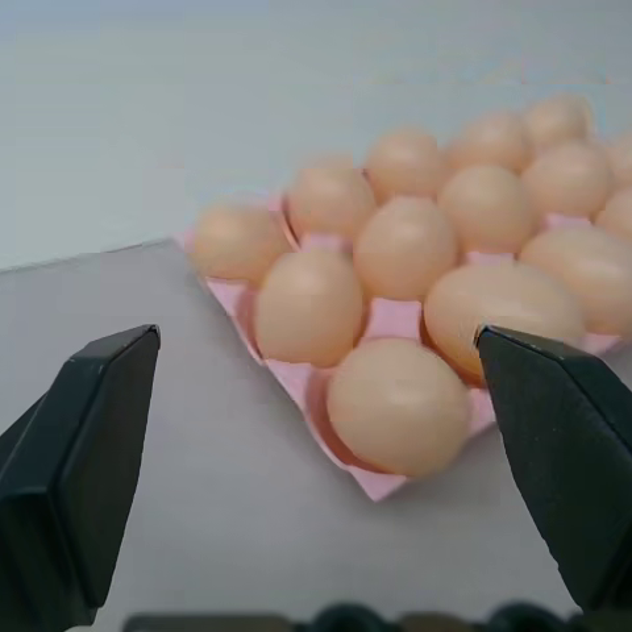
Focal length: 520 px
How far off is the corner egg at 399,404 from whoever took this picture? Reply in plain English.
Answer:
I'd say 15.0 centimetres.
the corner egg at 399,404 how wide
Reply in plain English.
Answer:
That'd be about 4.4 centimetres.
